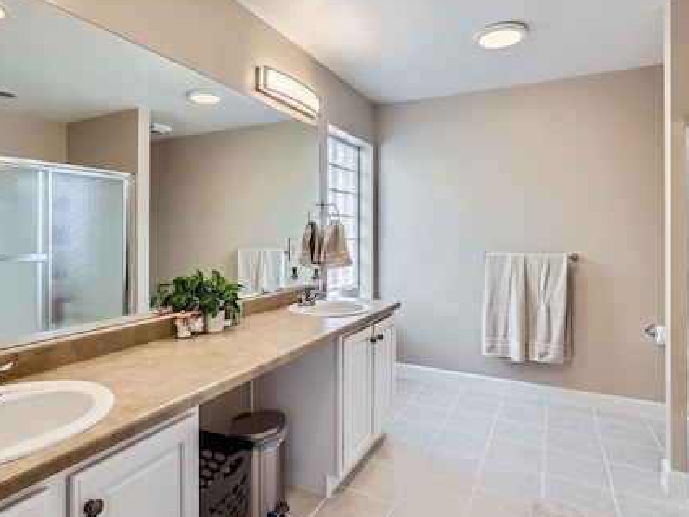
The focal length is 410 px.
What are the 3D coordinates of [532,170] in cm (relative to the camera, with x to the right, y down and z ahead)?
(140, -67, 314)

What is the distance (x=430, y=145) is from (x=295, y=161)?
1.41 metres

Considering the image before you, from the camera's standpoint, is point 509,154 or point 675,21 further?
point 509,154

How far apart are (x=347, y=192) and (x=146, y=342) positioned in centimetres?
226

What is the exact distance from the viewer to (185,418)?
113cm

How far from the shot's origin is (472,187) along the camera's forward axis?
10.9 ft

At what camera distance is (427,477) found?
2.19 m

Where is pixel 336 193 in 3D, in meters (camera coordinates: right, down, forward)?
(-0.08, -0.54, 3.34)

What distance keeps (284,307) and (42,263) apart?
53.1 inches

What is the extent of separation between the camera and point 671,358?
6.80ft

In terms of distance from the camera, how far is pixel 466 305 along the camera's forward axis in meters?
3.42

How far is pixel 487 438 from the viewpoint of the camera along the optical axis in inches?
103

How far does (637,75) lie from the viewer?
279 centimetres

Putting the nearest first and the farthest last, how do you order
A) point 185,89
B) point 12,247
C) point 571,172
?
point 12,247
point 185,89
point 571,172

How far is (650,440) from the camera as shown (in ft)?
8.67

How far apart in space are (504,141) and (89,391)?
3106 millimetres

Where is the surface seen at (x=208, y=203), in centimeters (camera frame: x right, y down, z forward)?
(-66, -27, 197)

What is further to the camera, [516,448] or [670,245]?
[516,448]

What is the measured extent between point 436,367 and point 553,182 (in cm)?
172

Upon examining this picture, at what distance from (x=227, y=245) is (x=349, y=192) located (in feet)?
5.46

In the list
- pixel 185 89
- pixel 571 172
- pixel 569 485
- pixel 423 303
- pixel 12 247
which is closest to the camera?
pixel 12 247

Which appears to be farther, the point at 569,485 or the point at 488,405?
the point at 488,405

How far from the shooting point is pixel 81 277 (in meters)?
1.45
